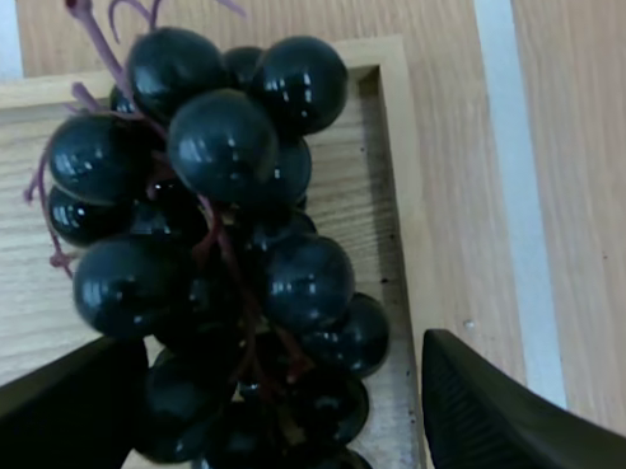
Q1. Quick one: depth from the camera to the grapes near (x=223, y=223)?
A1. about 113 mm

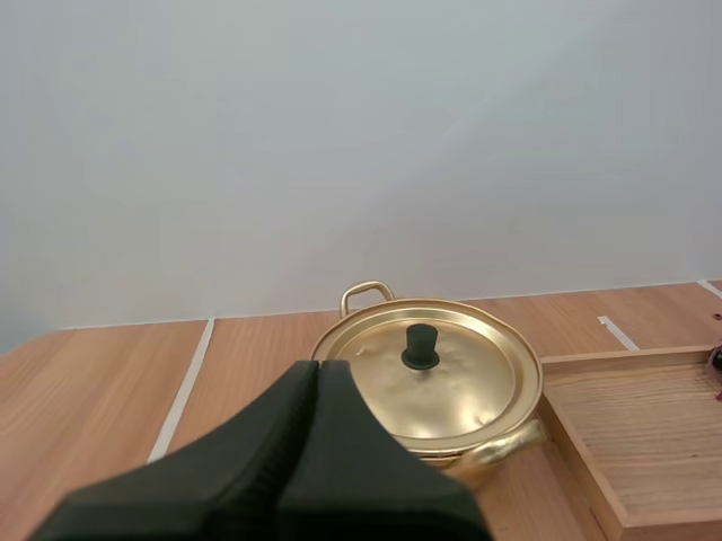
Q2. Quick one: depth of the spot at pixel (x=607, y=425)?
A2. about 345 mm

